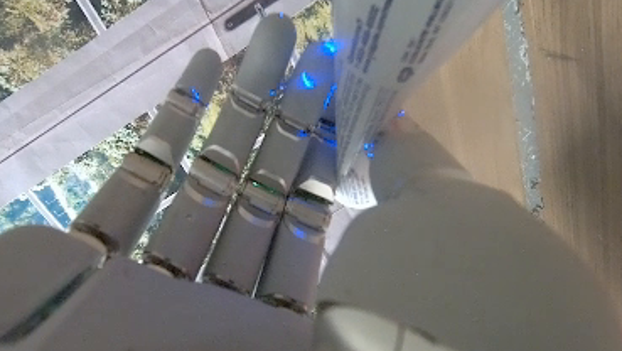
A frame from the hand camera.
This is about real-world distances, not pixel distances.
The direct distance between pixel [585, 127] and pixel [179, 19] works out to 41.0 cm.
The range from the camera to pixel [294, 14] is 50.1 cm.
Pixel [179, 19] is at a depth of 45.4 cm.
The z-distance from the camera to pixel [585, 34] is 25.6 cm.
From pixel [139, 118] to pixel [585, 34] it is 44.6 cm.
